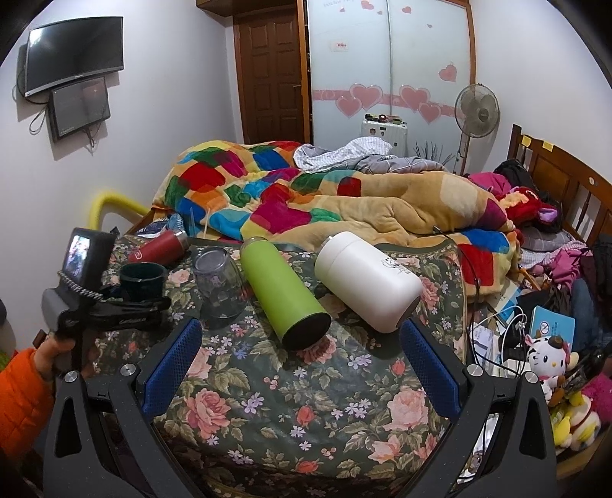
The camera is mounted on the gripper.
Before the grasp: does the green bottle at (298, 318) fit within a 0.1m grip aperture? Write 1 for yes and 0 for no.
1
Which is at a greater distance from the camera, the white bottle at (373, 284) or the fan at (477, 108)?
the fan
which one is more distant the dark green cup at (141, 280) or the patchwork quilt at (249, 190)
the patchwork quilt
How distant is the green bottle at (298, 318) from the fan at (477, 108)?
1.789m
